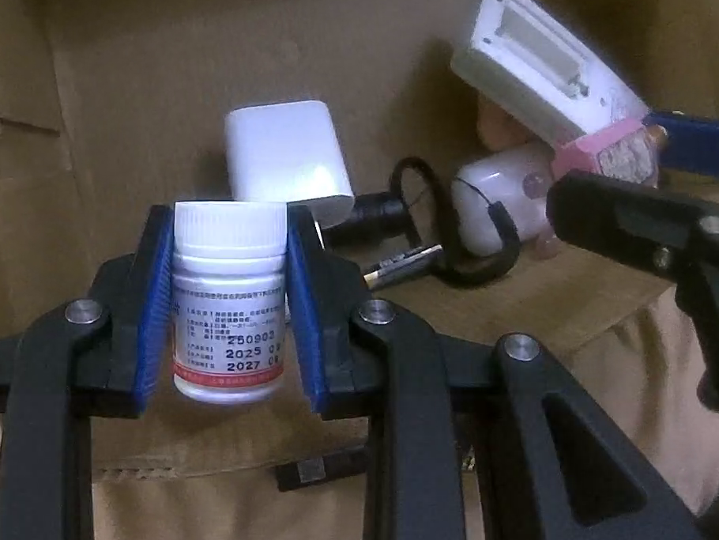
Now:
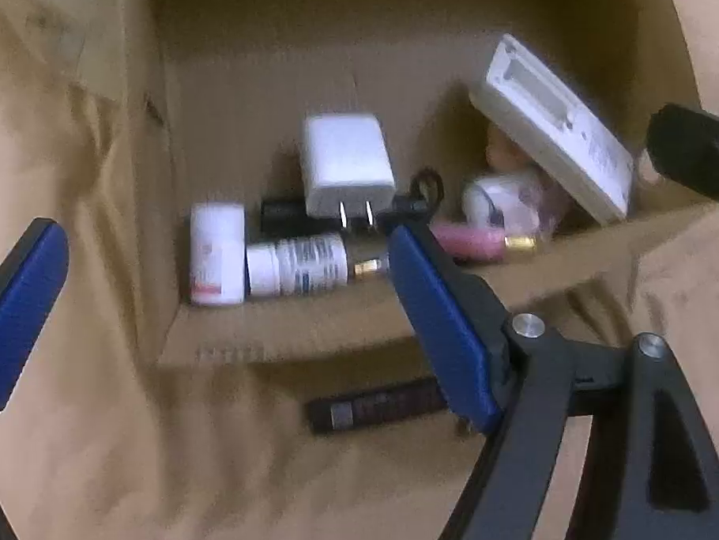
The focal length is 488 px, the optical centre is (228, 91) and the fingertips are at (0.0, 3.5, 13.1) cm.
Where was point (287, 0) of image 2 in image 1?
out of view
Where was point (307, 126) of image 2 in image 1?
[231, 123]
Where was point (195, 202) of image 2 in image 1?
[107, 226]
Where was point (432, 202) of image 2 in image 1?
[413, 199]
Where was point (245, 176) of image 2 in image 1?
[162, 189]
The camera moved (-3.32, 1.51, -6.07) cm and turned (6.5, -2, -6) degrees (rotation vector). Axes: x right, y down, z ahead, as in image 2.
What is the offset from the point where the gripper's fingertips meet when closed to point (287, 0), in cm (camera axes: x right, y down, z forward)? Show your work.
Same point in image 1: out of view, so can't triangulate
Depth ≈ 28.0 cm
Right of the camera = (x − centre x) × depth ÷ focal length = (287 − 228) × 28.0 ÷ 488 = 3.4 cm
Down from the camera = (y − centre y) × depth ÷ focal length = (0 − 91) × 28.0 ÷ 488 = -5.2 cm
Offset = (right, down, depth) − fingertips = (3.4, -5.2, 28.0) − (0.0, 3.5, 13.1) = (3.4, -8.7, 14.9) cm
Would the fingertips close on that exact spot? no
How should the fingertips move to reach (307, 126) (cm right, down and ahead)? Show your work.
Same point in image 1: (231, 123)
Lens distortion: small
With the camera's turn undone = (231, 123) rotated by (-6.5, 2, 6) degrees = (242, 180)
Parallax in x = 242 − 307 = -65 px
Pixels from centre = 242 − 228 = 14 px
Depth = (focal length × move right − pixels from centre × move ahead) ÷ parallax = (488 × (-3.32) − 14 × (-6.07)) ÷ (-65) = (-1620.16 − (-84.98)) ÷ (-65) = -1535.18 ÷ (-65) = 23.6 cm
Right of the camera = (x − centre x) × depth ÷ focal length = (307 − 228) × 23.6 ÷ 488 = 3.8 cm
Down from the camera = (y − centre y) × depth ÷ focal length = (126 − 91) × 23.6 ÷ 488 = 1.7 cm
Offset = (right, down, depth) − fingertips = (3.8, 1.7, 23.6) − (0.0, 3.5, 13.1) = (3.8, -1.8, 10.5) cm
Would the fingertips close on that exact spot? no
